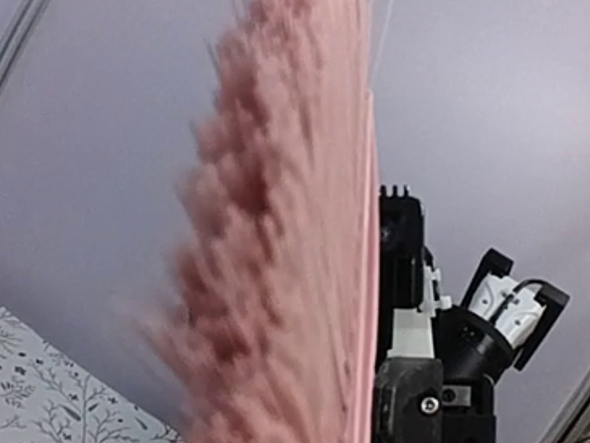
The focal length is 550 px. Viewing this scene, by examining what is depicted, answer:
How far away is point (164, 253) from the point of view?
0.774m

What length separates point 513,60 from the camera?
696 millimetres

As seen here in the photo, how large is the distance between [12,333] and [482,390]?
27.34 inches

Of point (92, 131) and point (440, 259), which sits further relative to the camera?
point (92, 131)

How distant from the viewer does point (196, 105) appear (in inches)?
29.97

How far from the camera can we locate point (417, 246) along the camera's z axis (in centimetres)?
23.4

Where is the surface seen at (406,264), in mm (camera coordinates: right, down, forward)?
(48, 19, 235)

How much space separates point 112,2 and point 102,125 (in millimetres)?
194

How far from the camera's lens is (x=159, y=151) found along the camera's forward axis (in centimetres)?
77.1

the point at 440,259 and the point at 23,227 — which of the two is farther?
the point at 23,227

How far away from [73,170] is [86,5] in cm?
26.1

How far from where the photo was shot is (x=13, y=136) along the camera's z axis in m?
0.806

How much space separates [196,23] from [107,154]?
0.232 meters

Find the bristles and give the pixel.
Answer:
(286, 241)

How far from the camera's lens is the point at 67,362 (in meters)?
0.728

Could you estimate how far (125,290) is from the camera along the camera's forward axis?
2.573 feet

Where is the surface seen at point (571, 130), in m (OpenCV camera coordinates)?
(0.380, -0.126, 0.687)

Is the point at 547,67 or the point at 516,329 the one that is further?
the point at 547,67
